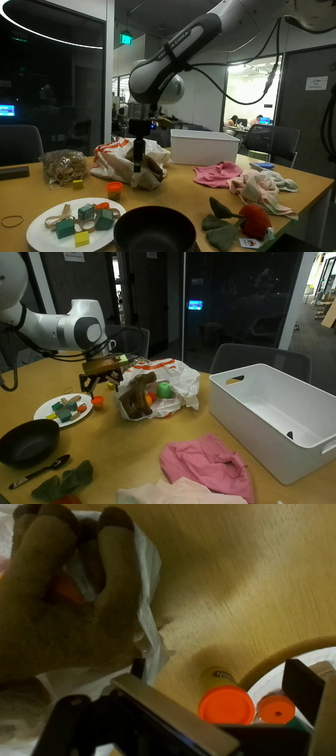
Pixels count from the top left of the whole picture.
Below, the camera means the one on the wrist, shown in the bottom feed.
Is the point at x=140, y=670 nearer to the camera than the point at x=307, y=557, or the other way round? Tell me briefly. The point at x=140, y=670, I think.
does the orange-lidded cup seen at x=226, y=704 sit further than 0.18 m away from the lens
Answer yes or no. Yes.
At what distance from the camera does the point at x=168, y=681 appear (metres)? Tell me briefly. I'd estimate 0.285 m.
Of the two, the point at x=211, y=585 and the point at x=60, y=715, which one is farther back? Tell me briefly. The point at x=211, y=585 is the more distant one.
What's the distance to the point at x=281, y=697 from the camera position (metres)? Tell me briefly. Estimated at 0.281 m.
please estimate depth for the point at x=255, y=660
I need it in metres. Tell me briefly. It's roughly 0.276 m from the lens.
